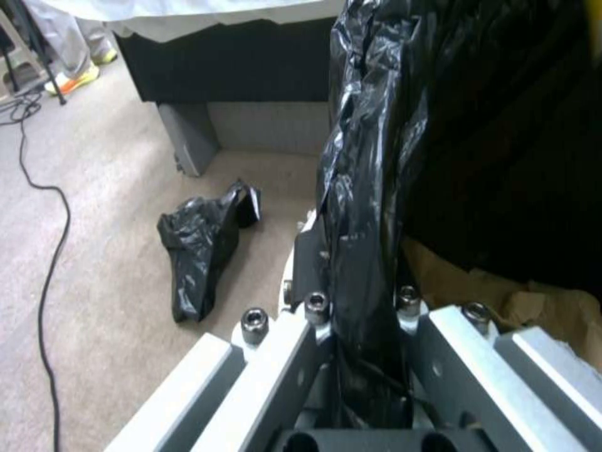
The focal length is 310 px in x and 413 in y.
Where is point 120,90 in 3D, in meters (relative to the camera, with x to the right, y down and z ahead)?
(-0.845, -0.501, 1.437)

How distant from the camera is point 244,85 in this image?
635 millimetres

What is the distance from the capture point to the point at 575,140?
0.604 feet

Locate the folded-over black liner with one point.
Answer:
(370,208)

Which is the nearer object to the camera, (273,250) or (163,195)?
(273,250)

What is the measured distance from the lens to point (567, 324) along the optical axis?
0.723 feet

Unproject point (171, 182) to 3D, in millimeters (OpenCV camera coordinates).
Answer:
(-369, -104, 887)

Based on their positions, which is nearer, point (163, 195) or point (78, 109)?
point (163, 195)

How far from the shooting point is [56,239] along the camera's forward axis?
2.686ft

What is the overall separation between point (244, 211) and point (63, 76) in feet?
4.794

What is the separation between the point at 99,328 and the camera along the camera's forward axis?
0.616m

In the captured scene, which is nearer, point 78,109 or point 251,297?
point 251,297

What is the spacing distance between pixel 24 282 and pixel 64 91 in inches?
44.02

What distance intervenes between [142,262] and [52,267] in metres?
0.252

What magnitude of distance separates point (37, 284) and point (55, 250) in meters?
0.087

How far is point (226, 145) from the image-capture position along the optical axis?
3.066 ft

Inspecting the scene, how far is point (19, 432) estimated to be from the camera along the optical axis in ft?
1.679

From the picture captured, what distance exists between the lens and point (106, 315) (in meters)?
0.633
